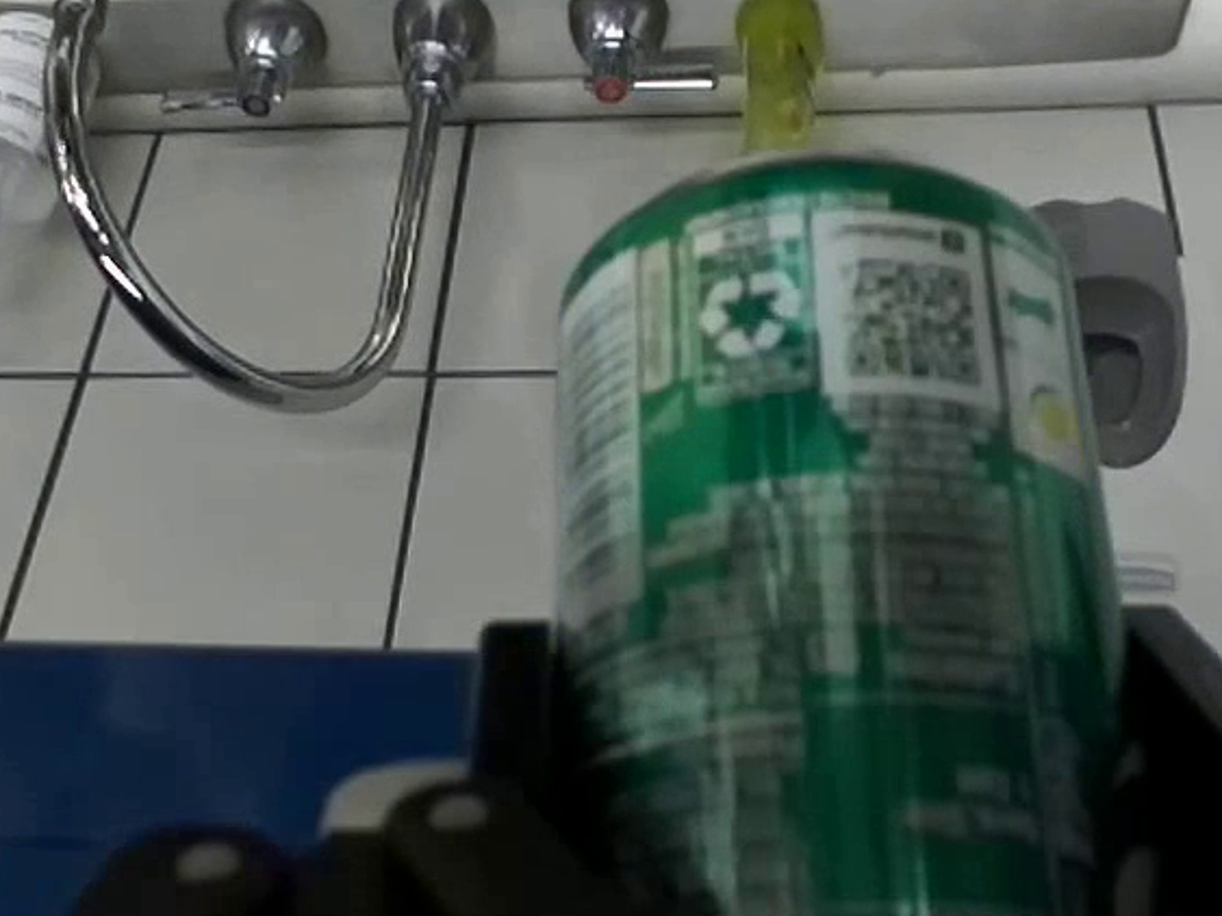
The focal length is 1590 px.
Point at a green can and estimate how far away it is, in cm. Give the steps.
Location: (836, 541)
Edge pixels: (558, 602), (1116, 602)
Span in pixels = 1116 - 558 = 558 px
Physical span ≈ 5.2 cm
Depth = focal length · physical span / span in pixels = 1590 · 5.2 / 558 = 14.8 cm
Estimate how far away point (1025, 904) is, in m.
0.127
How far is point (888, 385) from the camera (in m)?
0.145
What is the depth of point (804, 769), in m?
0.131
